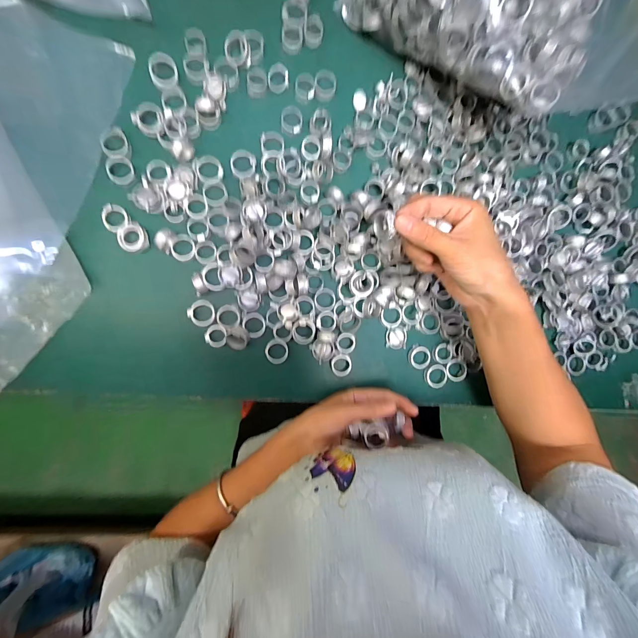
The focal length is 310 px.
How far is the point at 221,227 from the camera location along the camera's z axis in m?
0.343

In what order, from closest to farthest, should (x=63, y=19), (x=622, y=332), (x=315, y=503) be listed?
(x=315, y=503) < (x=63, y=19) < (x=622, y=332)

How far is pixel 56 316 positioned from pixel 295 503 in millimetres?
316

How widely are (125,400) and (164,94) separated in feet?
1.109

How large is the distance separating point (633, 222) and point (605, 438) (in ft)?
4.907

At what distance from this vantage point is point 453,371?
0.384 meters

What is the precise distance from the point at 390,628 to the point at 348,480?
3.08 inches

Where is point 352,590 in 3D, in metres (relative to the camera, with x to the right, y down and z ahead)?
(0.019, 0.158, 0.178)

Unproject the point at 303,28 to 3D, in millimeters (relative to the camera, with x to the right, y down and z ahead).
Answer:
(-18, -329, 345)

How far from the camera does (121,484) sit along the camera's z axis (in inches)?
39.44

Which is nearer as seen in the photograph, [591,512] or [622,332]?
[591,512]

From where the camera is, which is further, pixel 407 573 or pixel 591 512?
pixel 591 512

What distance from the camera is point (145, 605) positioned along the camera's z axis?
0.650 feet

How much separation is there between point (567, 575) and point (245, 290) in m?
0.341

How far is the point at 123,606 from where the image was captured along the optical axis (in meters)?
0.192

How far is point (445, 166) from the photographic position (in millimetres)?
386

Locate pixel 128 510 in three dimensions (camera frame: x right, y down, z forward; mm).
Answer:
(-645, 649, 1038)

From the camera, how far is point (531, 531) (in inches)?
8.06

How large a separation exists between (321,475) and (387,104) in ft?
1.332

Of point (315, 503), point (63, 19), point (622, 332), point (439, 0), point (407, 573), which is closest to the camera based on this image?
point (407, 573)

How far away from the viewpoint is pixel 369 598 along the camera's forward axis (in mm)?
176

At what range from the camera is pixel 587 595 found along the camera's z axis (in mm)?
179
